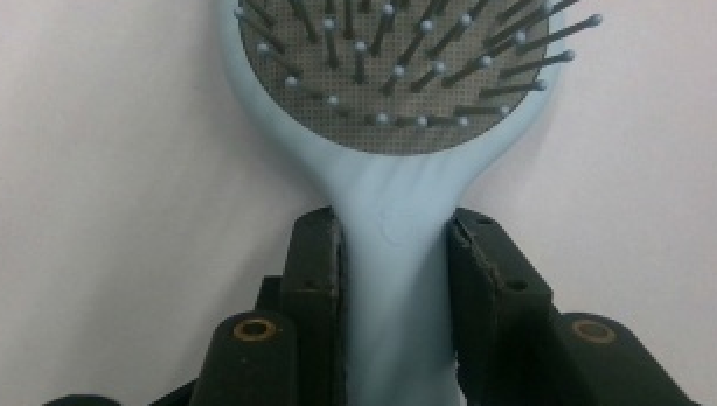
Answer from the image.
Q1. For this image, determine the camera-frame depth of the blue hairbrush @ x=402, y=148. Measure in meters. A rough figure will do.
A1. 0.09 meters from the camera.

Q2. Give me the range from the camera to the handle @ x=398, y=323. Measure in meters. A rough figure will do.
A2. That's 0.08 meters.

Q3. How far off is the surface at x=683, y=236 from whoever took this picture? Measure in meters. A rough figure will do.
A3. Looks like 0.12 meters.

